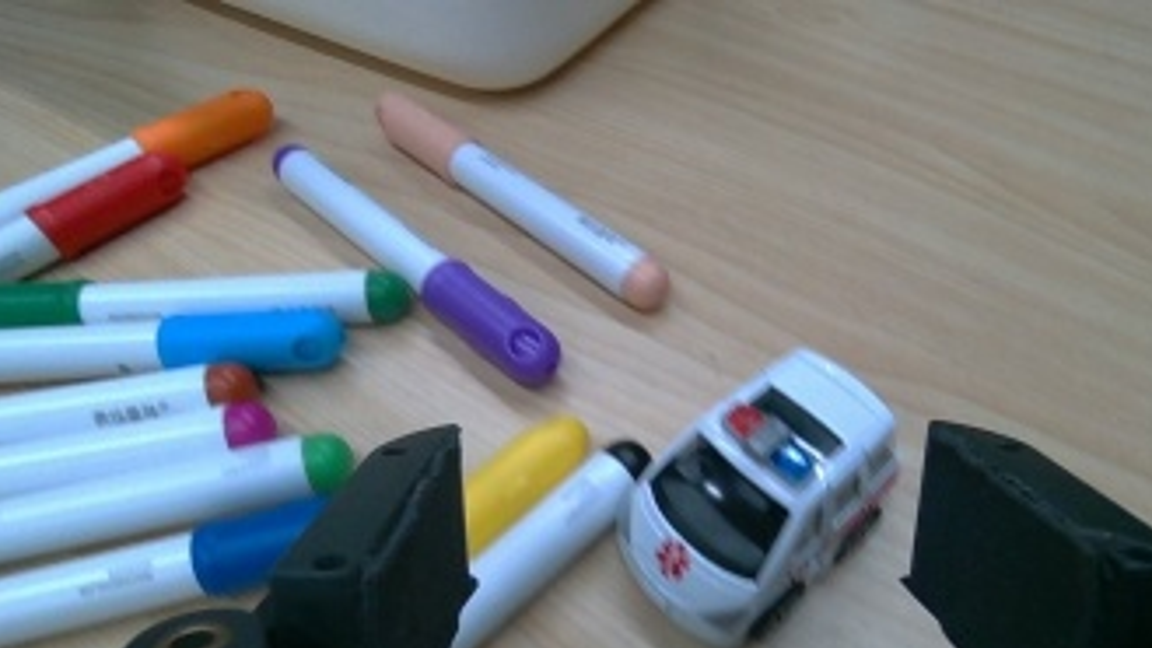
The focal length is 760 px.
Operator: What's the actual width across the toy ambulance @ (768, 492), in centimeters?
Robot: About 4.4 cm across.
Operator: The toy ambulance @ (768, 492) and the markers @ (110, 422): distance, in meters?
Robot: They're about 0.162 m apart.
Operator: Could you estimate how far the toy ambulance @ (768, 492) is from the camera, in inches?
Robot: That's 6.0 in.
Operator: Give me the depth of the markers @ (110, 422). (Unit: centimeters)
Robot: Roughly 18.8 cm.
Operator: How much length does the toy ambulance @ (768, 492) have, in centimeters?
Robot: About 6.4 cm.
